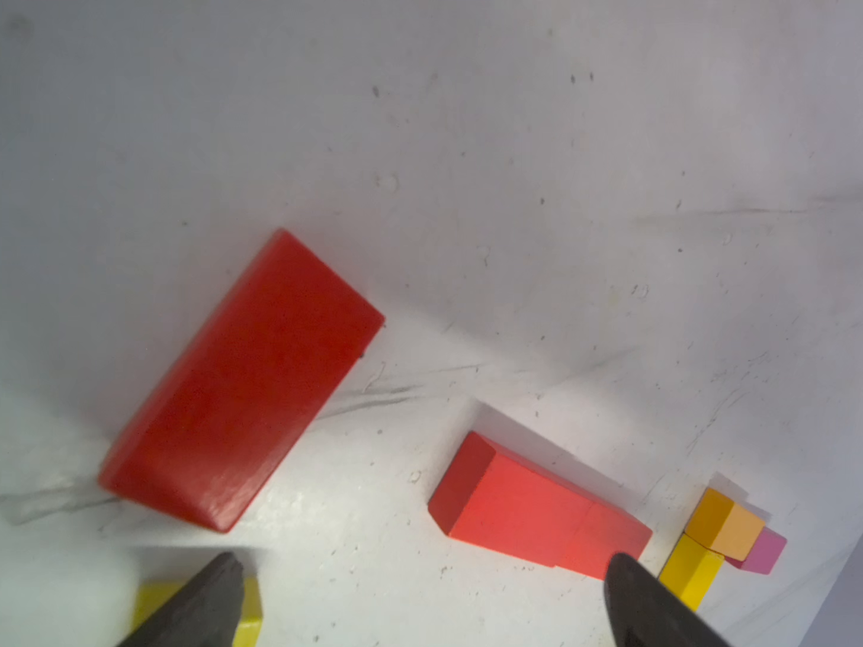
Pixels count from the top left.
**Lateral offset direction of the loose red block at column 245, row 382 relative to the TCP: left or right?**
Left.

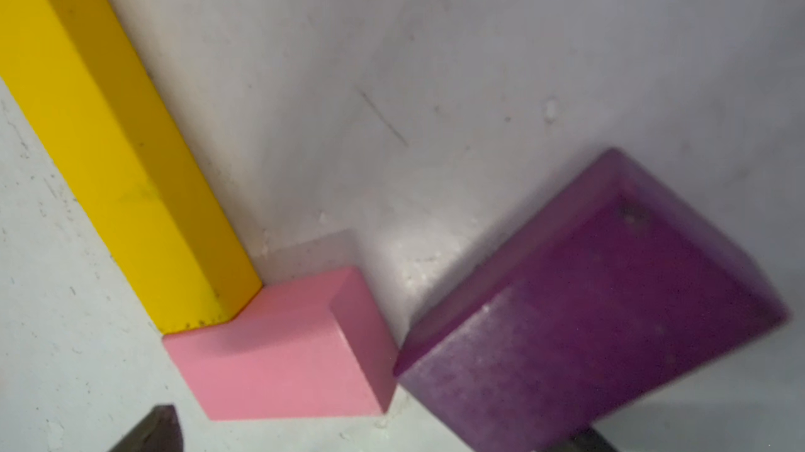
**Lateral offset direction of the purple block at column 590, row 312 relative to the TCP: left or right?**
Right.

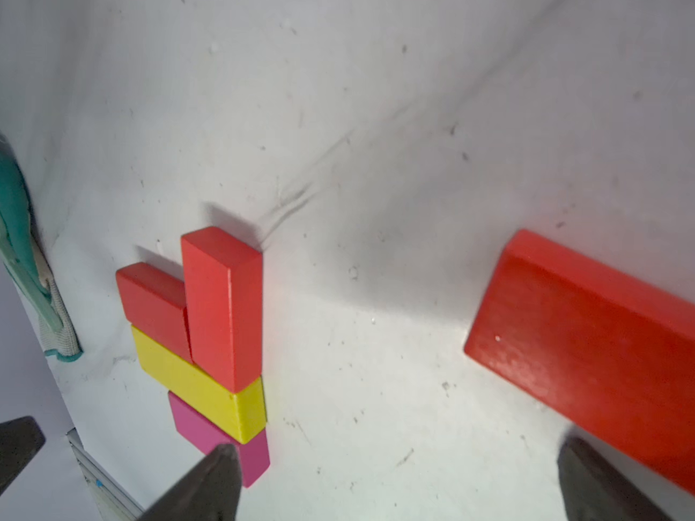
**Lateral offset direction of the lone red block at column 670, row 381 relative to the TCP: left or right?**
Right.

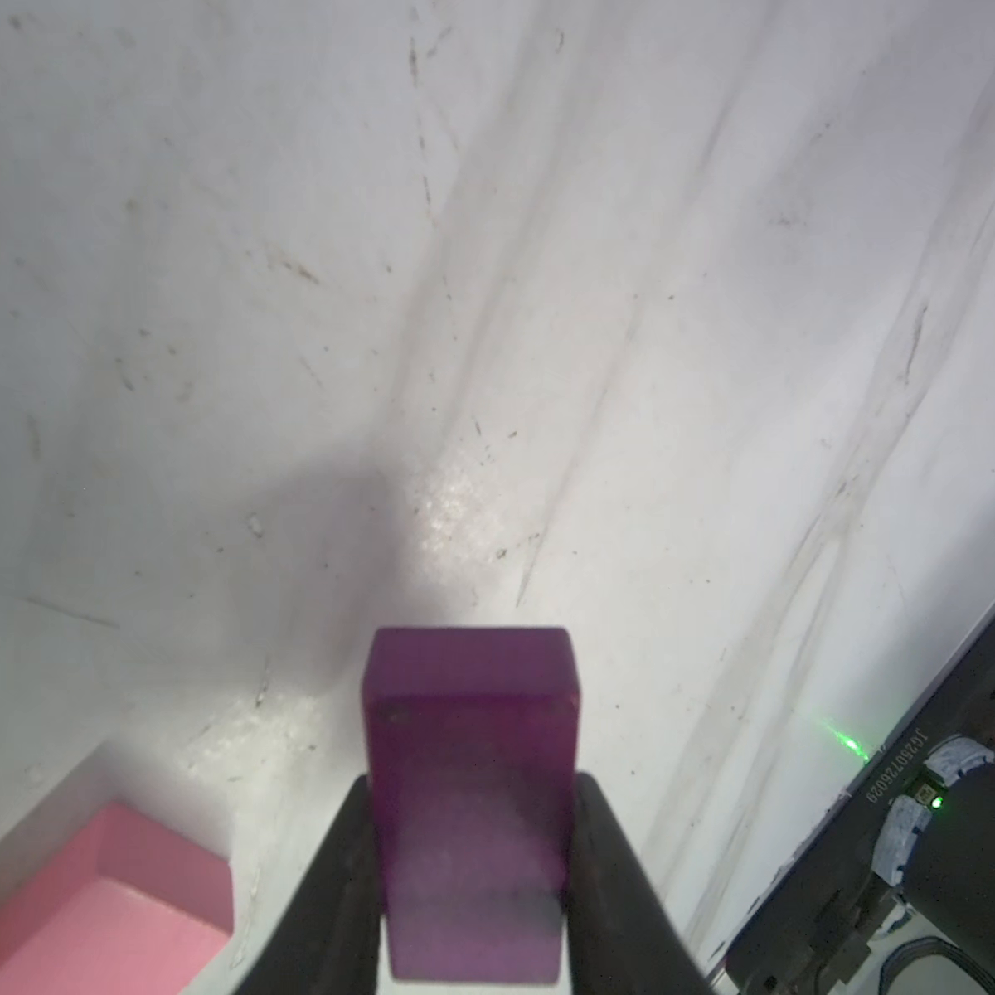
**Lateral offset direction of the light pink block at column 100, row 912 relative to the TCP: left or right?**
Left.

